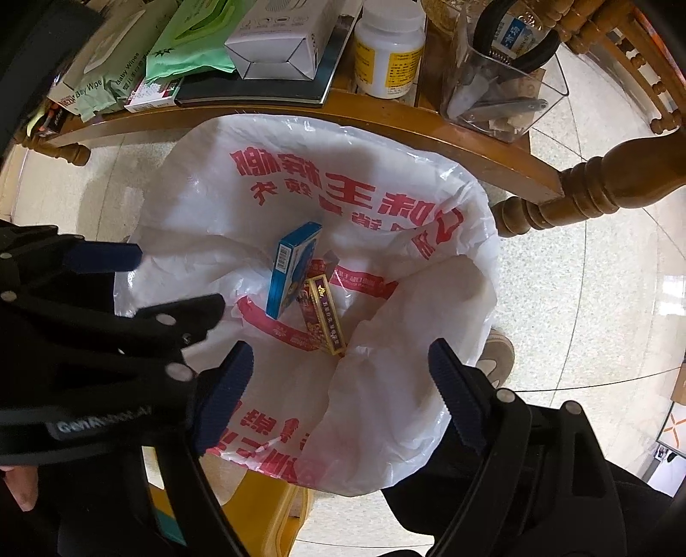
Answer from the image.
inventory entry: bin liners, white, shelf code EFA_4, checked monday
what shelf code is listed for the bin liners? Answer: EFA_4
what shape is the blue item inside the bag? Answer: a flat rectangular box
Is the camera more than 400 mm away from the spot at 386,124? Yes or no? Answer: No.
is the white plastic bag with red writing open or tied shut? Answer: it's wide open, with its contents visible inside.
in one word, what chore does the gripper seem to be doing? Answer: tidying
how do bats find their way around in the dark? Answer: most bats use echolocation, making calls and listening for the echoes.
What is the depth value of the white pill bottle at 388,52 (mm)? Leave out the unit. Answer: 125
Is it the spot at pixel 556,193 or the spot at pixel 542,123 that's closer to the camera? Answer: spot at pixel 556,193
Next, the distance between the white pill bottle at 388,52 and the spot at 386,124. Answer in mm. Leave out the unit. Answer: 66
